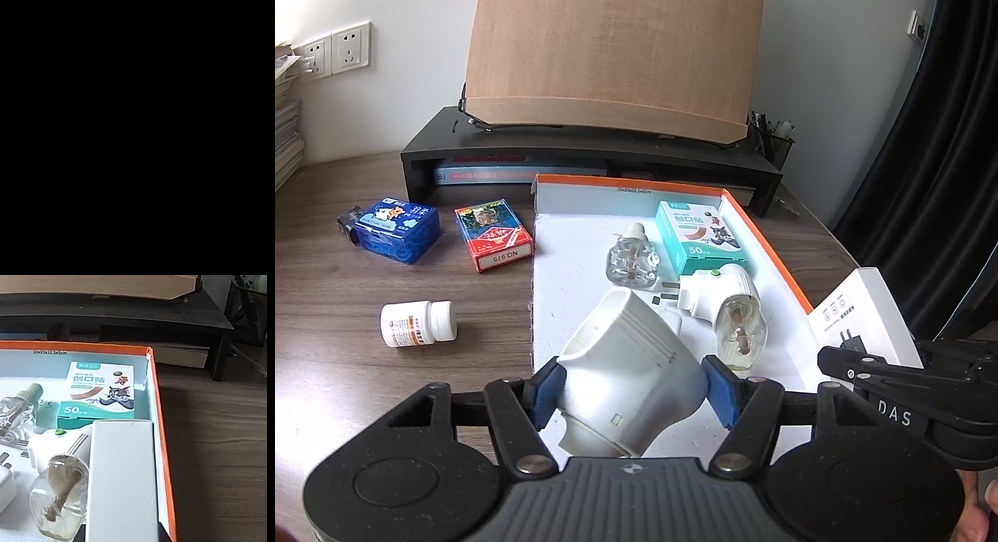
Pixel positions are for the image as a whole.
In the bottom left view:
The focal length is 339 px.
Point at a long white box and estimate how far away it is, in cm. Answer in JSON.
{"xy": [122, 513], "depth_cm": 10.5}
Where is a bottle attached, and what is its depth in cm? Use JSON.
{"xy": [61, 490], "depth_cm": 22.9}
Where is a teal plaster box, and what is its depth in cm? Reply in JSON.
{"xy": [100, 397], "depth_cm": 31.8}
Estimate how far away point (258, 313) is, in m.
0.487
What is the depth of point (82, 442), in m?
0.244
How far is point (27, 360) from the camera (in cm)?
37.9
